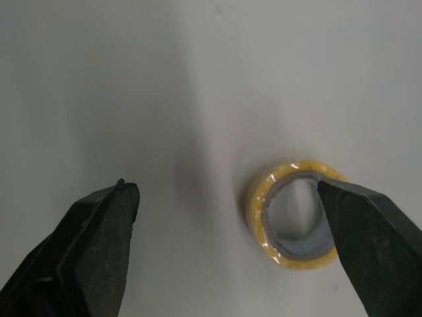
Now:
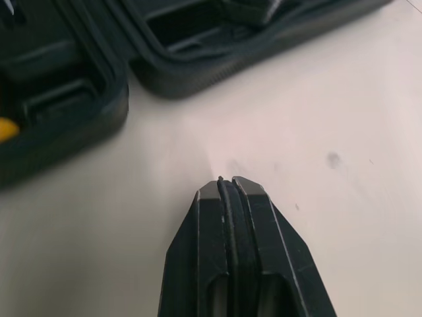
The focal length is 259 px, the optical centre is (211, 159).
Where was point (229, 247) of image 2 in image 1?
on the gripper
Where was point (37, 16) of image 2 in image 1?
out of view
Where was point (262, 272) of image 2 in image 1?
on the gripper
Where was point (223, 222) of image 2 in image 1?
on the gripper
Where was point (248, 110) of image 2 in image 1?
out of view
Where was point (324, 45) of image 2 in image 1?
out of view
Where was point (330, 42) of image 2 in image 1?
out of view
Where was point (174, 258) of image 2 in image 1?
on the gripper
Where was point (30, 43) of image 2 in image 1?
out of view
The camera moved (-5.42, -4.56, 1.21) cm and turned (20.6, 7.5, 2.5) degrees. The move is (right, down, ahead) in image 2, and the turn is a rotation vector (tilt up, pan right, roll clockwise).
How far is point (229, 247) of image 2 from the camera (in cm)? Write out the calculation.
In image 1: it moves with the camera, so can't triangulate
Depth ≈ 6.1 cm
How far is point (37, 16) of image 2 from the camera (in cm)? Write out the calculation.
In image 1: out of view, so can't triangulate
Depth ≈ 10.7 cm
